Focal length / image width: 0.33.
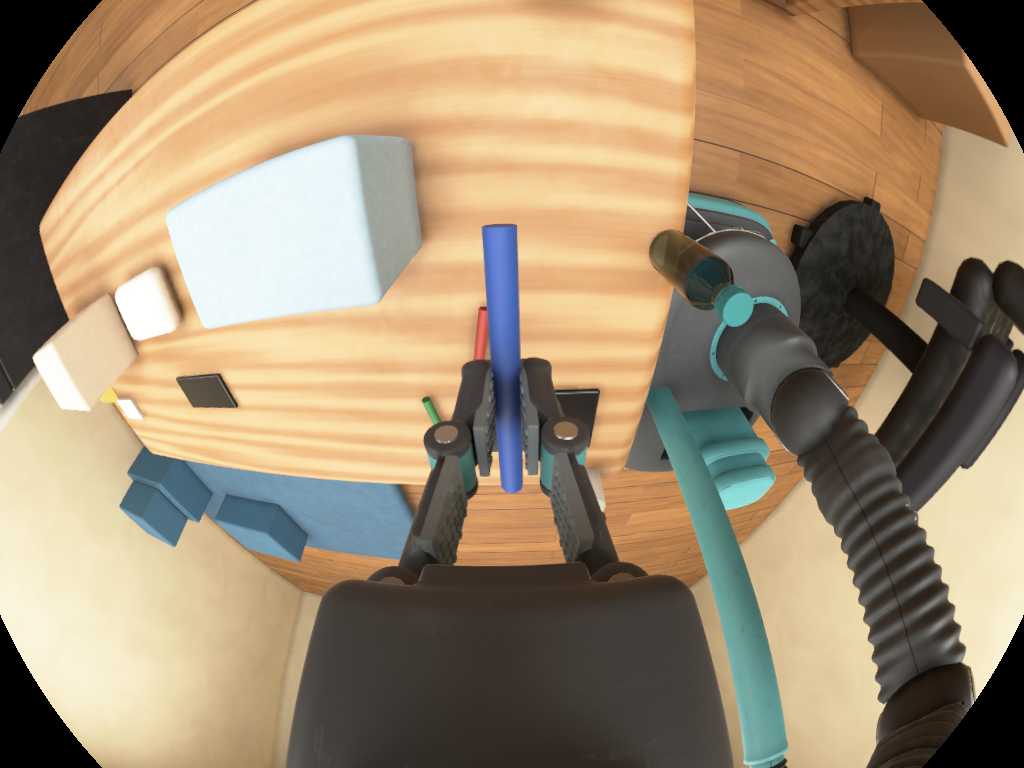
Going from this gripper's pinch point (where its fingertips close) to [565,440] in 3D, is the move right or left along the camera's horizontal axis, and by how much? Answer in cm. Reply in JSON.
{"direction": "right", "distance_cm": 1.8}

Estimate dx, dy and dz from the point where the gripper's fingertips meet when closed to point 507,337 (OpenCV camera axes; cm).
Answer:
(0.0, -2.4, -1.4)

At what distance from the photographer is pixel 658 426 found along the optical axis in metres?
0.505

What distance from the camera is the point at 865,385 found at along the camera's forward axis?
1025 mm

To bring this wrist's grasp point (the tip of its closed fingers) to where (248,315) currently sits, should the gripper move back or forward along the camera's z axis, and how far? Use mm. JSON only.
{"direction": "forward", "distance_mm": 58}

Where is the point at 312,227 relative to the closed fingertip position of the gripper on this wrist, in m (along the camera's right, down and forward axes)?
(-0.116, -0.100, 0.025)

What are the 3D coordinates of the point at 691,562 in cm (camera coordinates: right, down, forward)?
(142.9, 142.1, 217.3)

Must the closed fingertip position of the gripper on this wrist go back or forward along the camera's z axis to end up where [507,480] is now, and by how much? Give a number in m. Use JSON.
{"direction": "forward", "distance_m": 0.031}

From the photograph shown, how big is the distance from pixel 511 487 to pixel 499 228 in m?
0.125

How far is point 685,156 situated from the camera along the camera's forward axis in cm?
23.7

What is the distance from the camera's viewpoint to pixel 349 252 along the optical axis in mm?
173

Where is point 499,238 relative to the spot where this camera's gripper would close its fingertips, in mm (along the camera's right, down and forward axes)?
(-2, -54, -34)

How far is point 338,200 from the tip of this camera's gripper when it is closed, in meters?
0.146

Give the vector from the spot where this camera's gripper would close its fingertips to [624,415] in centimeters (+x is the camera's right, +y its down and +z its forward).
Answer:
(15.5, 3.5, 30.5)

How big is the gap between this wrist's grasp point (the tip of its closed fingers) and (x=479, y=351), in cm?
22.7

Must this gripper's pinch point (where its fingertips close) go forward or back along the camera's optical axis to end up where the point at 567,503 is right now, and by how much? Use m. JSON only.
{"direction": "back", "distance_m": 0.054}

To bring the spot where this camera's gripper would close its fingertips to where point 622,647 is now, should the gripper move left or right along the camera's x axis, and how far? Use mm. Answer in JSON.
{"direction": "right", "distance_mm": 19}

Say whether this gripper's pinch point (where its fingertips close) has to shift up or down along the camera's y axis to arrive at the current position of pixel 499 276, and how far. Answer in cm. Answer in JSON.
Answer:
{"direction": "up", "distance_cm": 4.4}
